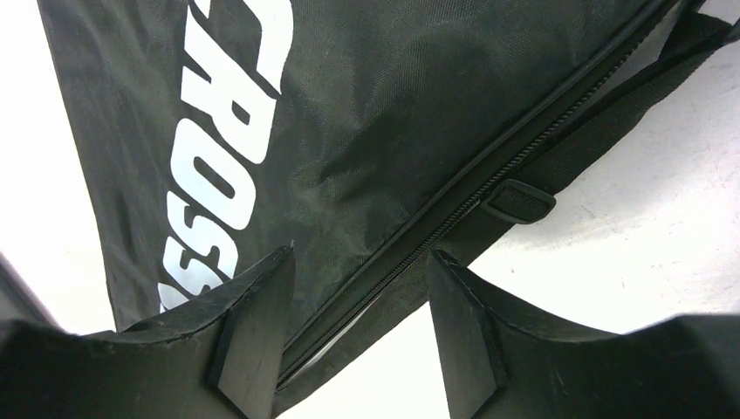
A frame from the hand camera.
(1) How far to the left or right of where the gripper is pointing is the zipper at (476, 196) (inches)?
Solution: That's 1.7 inches to the right.
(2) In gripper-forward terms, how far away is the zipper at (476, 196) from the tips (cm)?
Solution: Roughly 0.9 centimeters ahead of the tips.
